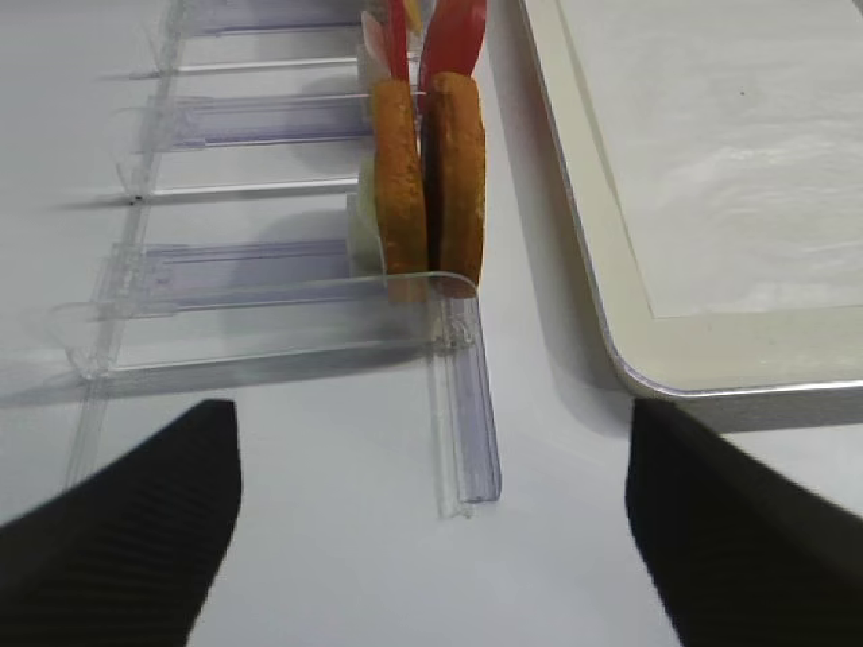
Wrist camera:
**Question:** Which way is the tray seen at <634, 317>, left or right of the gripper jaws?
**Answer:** Right.

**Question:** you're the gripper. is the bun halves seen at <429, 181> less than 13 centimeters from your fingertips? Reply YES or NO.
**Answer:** NO.

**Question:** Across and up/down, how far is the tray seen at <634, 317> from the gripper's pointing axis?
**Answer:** 9.9 centimeters right, 5.8 centimeters down.

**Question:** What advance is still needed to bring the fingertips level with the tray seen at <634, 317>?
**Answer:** 19.1 centimeters.

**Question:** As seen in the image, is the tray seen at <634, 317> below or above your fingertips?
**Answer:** Above.

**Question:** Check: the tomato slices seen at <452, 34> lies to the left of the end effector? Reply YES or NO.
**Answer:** NO.

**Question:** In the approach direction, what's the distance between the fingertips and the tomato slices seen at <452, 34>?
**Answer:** 27.0 centimeters.

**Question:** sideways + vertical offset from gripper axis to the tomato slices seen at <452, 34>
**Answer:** 1.2 centimeters right, 6.9 centimeters up.

